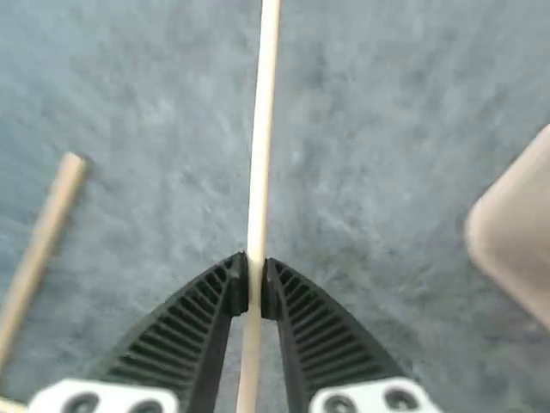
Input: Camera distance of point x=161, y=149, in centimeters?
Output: about 15 centimeters
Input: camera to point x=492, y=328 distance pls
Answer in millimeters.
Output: about 144 millimeters
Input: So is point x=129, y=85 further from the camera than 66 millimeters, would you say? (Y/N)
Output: Y
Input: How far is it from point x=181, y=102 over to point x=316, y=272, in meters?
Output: about 0.08 meters
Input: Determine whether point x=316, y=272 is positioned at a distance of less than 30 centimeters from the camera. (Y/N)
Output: Y
